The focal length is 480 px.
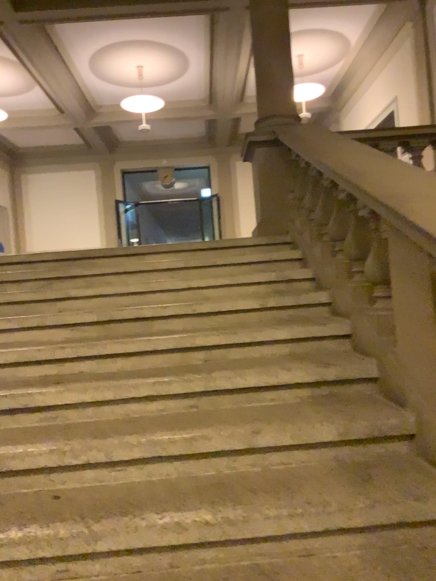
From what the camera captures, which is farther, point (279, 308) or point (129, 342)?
point (279, 308)

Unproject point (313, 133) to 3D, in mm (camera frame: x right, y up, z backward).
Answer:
(671, 1047, -3355)

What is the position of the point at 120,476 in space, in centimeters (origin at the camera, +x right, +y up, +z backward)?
(-35, -69, -173)

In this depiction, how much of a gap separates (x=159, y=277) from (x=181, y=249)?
0.48 metres

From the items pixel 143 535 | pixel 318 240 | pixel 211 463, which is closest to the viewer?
pixel 143 535

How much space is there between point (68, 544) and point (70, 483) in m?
0.32

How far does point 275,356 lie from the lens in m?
2.32

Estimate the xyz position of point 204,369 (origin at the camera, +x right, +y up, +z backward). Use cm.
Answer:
(-6, -40, -224)

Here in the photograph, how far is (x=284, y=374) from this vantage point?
7.10ft

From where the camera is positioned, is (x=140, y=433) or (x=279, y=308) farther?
(x=279, y=308)

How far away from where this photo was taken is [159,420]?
6.20 ft

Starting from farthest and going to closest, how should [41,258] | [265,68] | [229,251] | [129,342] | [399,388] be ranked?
1. [265,68]
2. [41,258]
3. [229,251]
4. [129,342]
5. [399,388]

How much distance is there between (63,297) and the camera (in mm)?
3076

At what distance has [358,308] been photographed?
243 centimetres

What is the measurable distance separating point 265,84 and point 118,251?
2.02 meters

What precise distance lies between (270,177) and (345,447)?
9.08 ft

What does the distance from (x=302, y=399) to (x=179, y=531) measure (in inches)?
31.8

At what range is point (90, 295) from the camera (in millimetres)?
3072

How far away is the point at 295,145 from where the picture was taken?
3.43 m

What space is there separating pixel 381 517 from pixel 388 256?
3.51 ft

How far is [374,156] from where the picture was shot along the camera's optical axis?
8.34 ft

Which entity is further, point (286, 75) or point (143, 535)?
point (286, 75)

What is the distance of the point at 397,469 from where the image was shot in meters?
1.64
